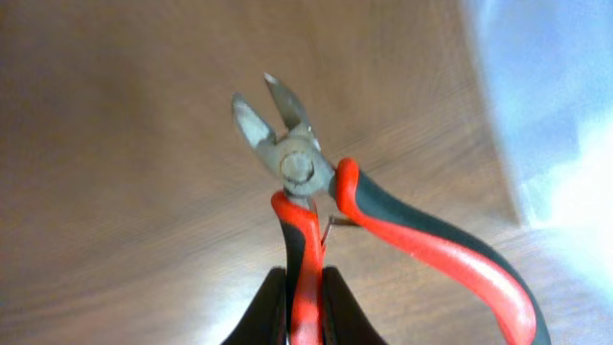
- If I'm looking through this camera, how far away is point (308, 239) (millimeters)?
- Roughly 82 mm.
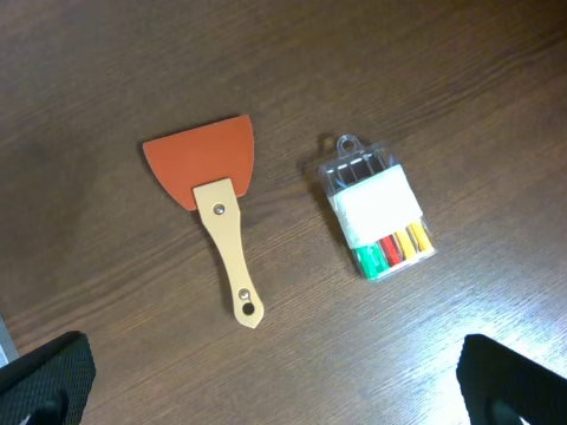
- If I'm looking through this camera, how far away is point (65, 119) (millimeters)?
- Roughly 351 mm.
